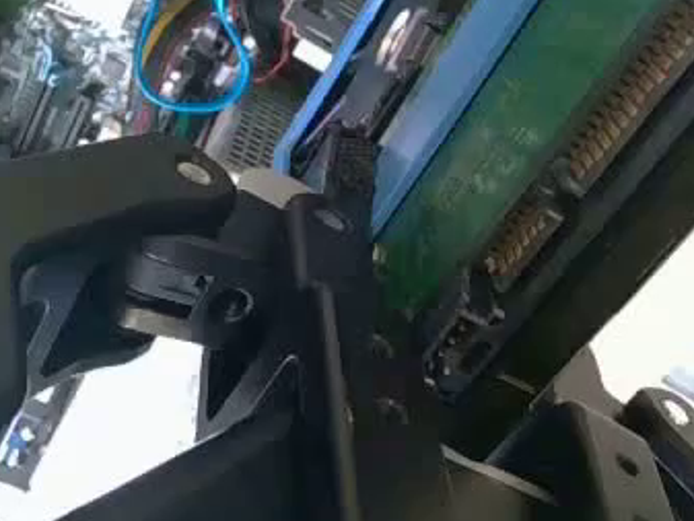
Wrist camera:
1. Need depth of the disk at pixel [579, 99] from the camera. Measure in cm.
10.0
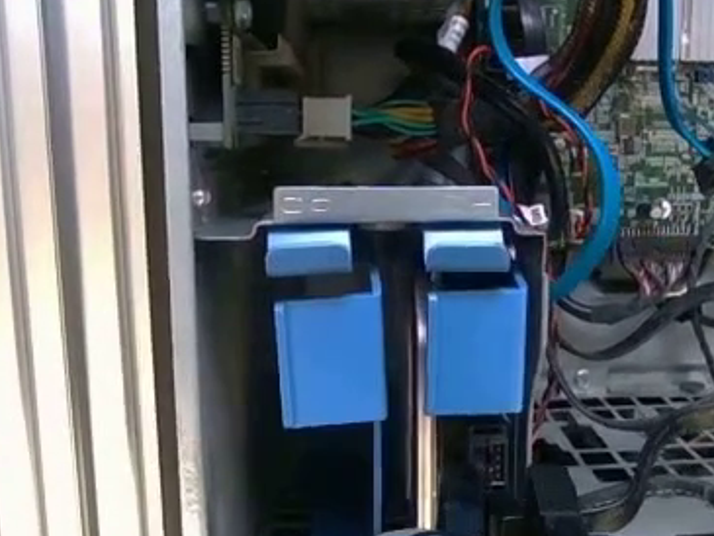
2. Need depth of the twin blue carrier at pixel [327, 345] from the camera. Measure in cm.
15.6
